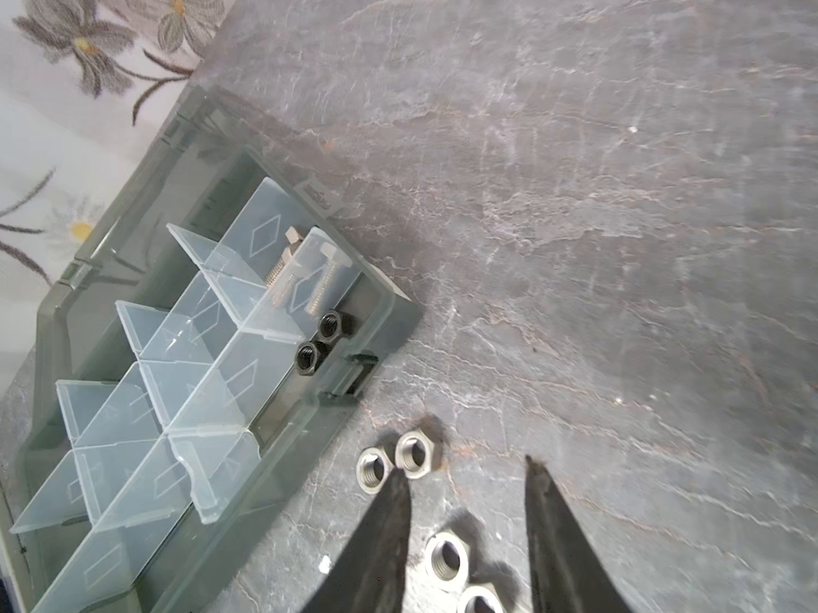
Q1. To back away from the dark grey plastic organiser tray at (196, 449), should the gripper move toward the left or right side of the image?
A1. right

Q2. Suppose the dark grey plastic organiser tray at (196, 449) gets nudged to the left in the picture; would it end up more centred?
A2. no

